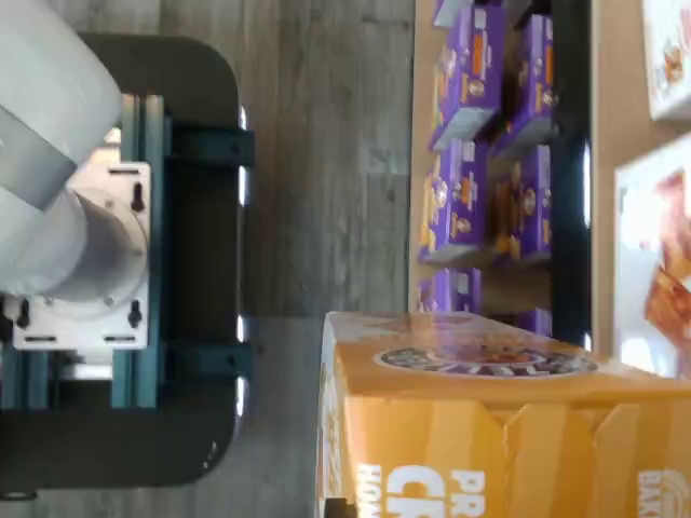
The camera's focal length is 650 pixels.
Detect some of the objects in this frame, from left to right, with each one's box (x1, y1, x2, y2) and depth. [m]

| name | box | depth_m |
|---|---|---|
| purple box | [418, 269, 482, 314] | 0.822 |
| purple box | [419, 140, 488, 262] | 0.828 |
| purple box | [430, 5, 505, 151] | 0.847 |
| purple box | [490, 309, 552, 338] | 0.826 |
| purple box | [492, 15, 555, 160] | 0.875 |
| purple box | [492, 146, 552, 264] | 0.904 |
| white food box | [614, 134, 691, 379] | 0.326 |

